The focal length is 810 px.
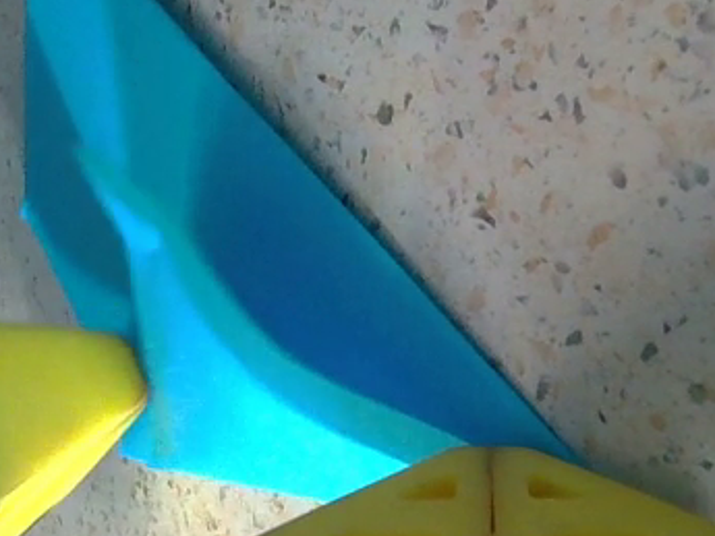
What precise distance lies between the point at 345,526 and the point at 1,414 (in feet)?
0.303

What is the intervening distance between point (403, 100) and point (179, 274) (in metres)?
0.073

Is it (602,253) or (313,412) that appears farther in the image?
(313,412)

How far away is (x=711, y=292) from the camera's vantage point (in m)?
0.075

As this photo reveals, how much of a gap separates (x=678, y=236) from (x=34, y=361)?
4.78 inches

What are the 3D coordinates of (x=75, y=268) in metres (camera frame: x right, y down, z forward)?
(-0.071, -0.001, 0.222)

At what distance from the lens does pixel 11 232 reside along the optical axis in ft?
0.930

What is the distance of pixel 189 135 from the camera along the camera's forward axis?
0.534 ft

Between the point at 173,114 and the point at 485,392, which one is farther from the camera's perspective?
the point at 173,114

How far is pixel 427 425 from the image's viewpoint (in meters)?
0.107

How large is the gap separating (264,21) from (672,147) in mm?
85

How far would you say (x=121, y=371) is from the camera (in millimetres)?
171

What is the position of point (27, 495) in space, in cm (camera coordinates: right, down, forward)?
(-5.7, 3.9, 15.5)

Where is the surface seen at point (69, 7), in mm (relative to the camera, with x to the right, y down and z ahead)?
(-70, -65, 206)

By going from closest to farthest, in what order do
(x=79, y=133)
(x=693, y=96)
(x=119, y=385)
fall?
(x=693, y=96) → (x=119, y=385) → (x=79, y=133)

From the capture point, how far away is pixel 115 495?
21.7 centimetres

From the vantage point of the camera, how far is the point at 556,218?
9.0 cm

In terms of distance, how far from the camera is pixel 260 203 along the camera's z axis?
0.467 ft

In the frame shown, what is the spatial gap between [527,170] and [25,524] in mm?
131

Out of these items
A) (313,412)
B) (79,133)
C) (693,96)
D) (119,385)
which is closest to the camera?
(693,96)

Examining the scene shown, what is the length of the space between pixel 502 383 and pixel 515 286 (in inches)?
0.48

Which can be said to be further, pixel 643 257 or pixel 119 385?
pixel 119 385

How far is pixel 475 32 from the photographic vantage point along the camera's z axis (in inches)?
3.87
